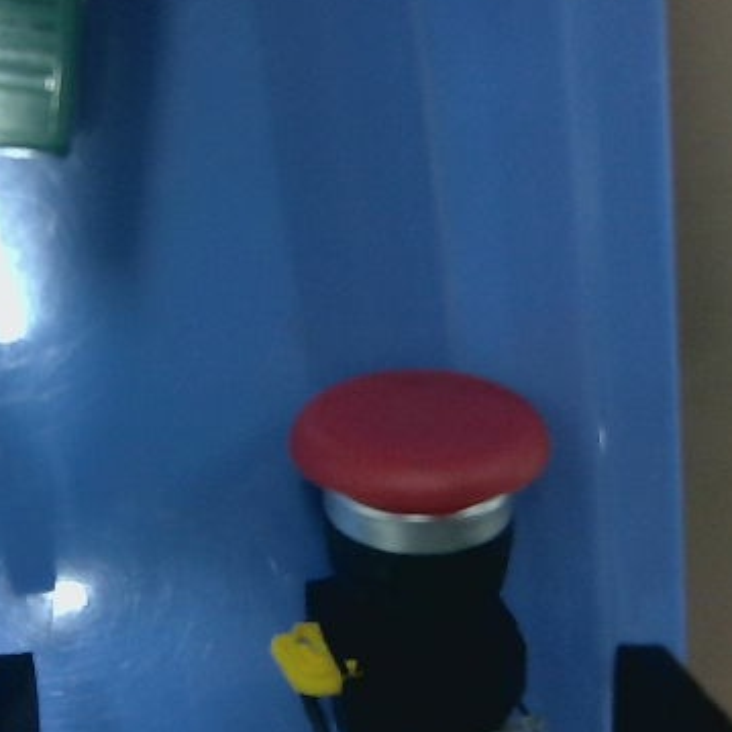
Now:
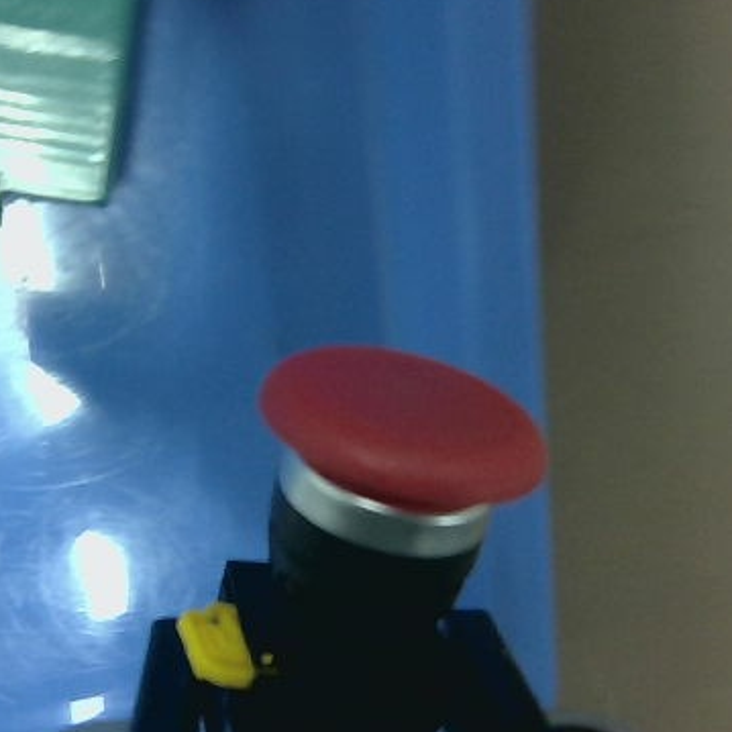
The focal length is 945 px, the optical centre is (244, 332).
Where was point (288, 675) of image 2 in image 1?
moved
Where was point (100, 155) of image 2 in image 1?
[51, 81]
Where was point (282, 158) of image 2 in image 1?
[307, 81]
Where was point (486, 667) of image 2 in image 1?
on the gripper
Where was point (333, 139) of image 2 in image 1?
[376, 53]
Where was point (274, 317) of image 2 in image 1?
[298, 300]
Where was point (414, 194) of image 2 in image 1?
[494, 127]
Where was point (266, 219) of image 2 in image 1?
[285, 167]
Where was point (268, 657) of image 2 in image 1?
moved
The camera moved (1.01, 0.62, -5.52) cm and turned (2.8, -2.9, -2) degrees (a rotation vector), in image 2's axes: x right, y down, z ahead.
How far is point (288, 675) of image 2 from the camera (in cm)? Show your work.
Same point in image 1: it moved, so can't triangulate
Depth ≈ 12.5 cm
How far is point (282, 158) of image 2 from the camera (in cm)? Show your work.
Same point in image 1: (307, 81)
Lens distortion: small
Corrected for the turn = (307, 81) rotated by (-2.8, 2.9, 2) degrees = (362, 132)
Shift in x = 362 − 282 = 80 px
Pixels from centre = 362 − 244 = 118 px
Depth = (focal length × move right − pixels from centre × move ahead) ÷ shift = (945 × 1.01 − 118 × (-5.52)) ÷ 80 = (954.45 − (-651.36)) ÷ 80 = 1605.81 ÷ 80 = 20.1 cm
